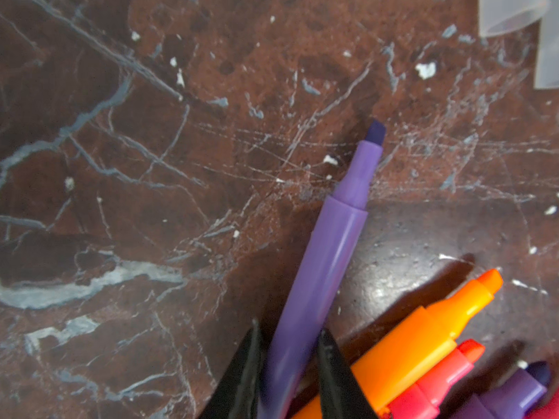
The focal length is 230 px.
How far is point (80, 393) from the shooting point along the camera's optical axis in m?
0.11

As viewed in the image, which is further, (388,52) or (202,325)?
(202,325)

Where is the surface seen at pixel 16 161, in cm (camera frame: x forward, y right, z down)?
(9.5, -10.2, -1.8)

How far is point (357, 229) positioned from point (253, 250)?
0.04 meters

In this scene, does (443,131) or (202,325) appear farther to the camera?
(202,325)

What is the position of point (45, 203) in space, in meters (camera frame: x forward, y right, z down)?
(0.097, -0.093, -0.002)

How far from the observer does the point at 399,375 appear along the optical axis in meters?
0.08

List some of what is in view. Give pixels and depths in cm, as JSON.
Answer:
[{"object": "purple pen", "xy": [321, 276], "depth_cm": 7.8}]

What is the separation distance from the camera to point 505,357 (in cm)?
9.1

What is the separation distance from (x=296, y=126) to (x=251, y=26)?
0.03 metres

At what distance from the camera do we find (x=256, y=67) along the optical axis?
0.08 metres

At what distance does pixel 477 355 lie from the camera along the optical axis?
0.08 meters

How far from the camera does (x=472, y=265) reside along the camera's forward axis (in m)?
0.09

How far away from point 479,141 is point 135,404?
0.571 feet

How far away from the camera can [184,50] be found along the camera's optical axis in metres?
0.08

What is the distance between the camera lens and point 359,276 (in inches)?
3.58
